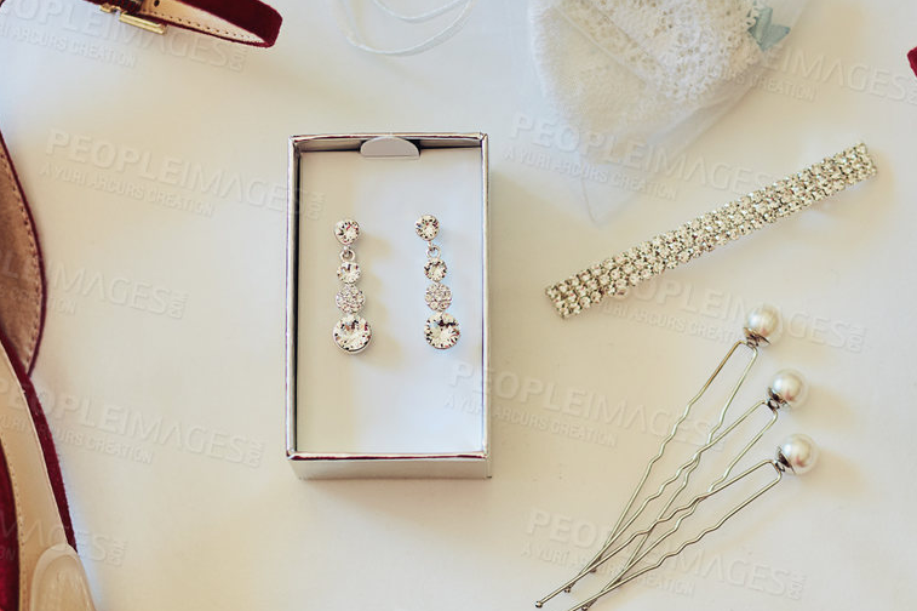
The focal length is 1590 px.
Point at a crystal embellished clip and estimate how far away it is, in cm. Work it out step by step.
Position in the image: (711, 228)
Edges: (551, 300), (866, 158)
Size in the image = √((866 − 551)² + (300 − 158)²) = 346 px
Physical size ≈ 8.2 cm
Distance from the camera = focal length × physical size / size in the image = 1590 × 8.2 / 346 = 37.7 cm
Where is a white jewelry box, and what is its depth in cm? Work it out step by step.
Position in the image: (395, 361)
Edges: (387, 474), (390, 135)
Size in the image = √((390 − 387)² + (474 − 135)²) = 339 px
Physical size ≈ 7.7 cm
Distance from the camera = focal length × physical size / size in the image = 1590 × 7.7 / 339 = 36.1 cm
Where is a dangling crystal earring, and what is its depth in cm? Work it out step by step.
Position in the image: (436, 290)
Edges: (427, 213), (442, 347)
Size in the image = √((442 − 427)² + (347 − 213)²) = 135 px
Physical size ≈ 3.0 cm
Distance from the camera = focal length × physical size / size in the image = 1590 × 3.0 / 135 = 35.3 cm
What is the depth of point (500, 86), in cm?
39.1
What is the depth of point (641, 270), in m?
0.376
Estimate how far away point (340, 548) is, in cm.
36.5
